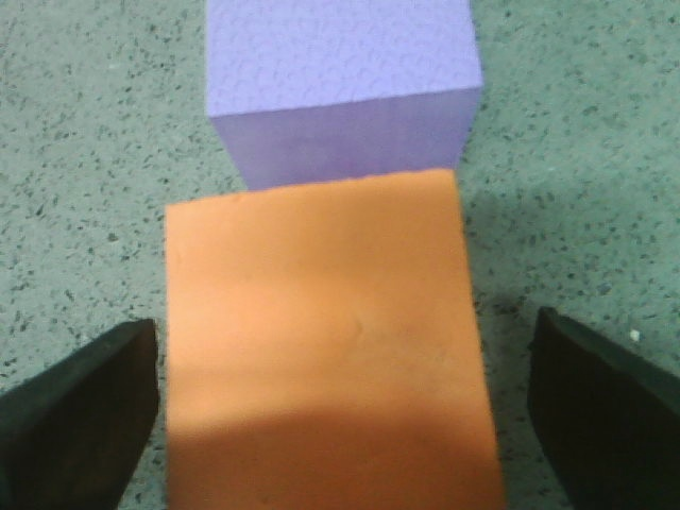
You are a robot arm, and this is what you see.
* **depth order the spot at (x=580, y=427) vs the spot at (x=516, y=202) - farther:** The spot at (x=516, y=202)
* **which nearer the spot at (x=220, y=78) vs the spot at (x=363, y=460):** The spot at (x=363, y=460)
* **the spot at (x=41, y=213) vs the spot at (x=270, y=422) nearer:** The spot at (x=270, y=422)
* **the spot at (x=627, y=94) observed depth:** 17 centimetres
